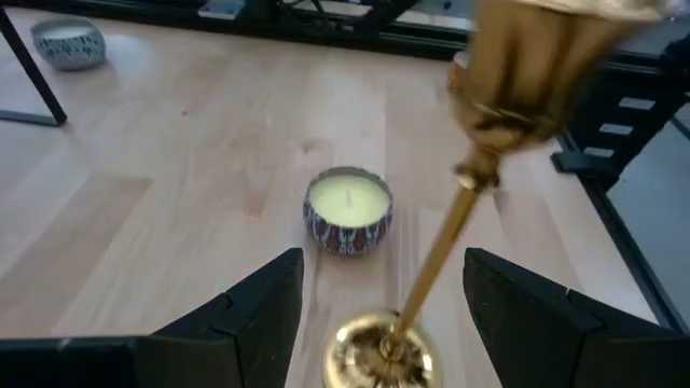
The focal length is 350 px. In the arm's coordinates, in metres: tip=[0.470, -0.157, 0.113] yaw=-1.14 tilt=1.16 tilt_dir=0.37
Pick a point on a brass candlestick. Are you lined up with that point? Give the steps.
Brass candlestick: pixel (542, 39)
Spot straight below the gripper: (338, 385)
Error right in the image ≈ 0.018 m
Error up in the image ≈ 0.001 m
Image right, in the arm's axes = (cos(yaw), sin(yaw)) = (cos(-1.14), sin(-1.14)) = (0.418, -0.909)
Image up, in the arm's axes = (-sin(yaw), cos(yaw)) = (0.909, 0.418)
Move = error right * image right + error up * image up = 0.018 * (0.418, -0.909) + 0.001 * (0.909, 0.418) = (0.008, -0.016) m
Goal = tip + move = (0.470, -0.157) + (0.008, -0.016) = (0.478, -0.173) m
Length of the move = sqrt(0.008^2 + (-0.016)^2) = 0.018 m
Lined up (within 0.02 m)? 0.018 < 0.02, so yes
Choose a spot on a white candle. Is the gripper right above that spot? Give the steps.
White candle: pixel (350, 201)
Spot straight below the gripper: (338, 385)
Error right in the image ≈ 0.003 m
Error up in the image ≈ 0.107 m
Image right, in the arm's axes = (cos(yaw), sin(yaw)) = (cos(-1.14), sin(-1.14)) = (0.418, -0.909)
Image up, in the arm's axes = (-sin(yaw), cos(yaw)) = (0.909, 0.418)
Move = error right * image right + error up * image up = 0.003 * (0.418, -0.909) + 0.107 * (0.909, 0.418) = (0.099, 0.042) m
Goal = tip + move = (0.470, -0.157) + (0.099, 0.042) = (0.569, -0.115) m
Length of the move = sqrt(0.099^2 + 0.042^2) = 0.108 m
Lined up (within 0.02 m)? 0.108 >= 0.02, so no
